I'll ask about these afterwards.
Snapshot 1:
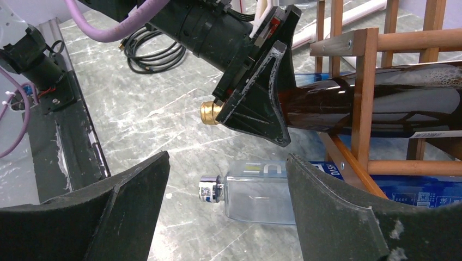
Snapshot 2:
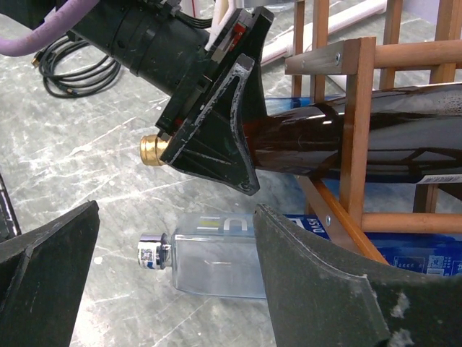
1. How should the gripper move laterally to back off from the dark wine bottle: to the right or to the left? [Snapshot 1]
left
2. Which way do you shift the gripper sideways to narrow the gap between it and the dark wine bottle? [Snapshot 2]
right
